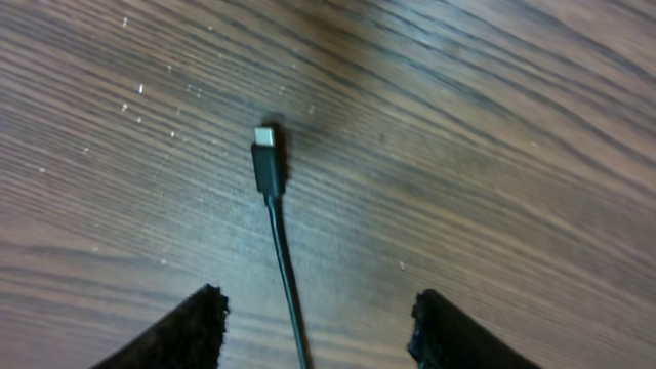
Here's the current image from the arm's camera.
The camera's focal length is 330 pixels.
jaw tips to the long thin black charger at (268, 150) forward along the gripper's pointing direction: 0.046 meters
the long thin black charger at (268, 150) side relative to gripper (left/right): Left
the long thin black charger at (268, 150) vertical displacement from end effector boresight, wrist camera: 0.031 meters up
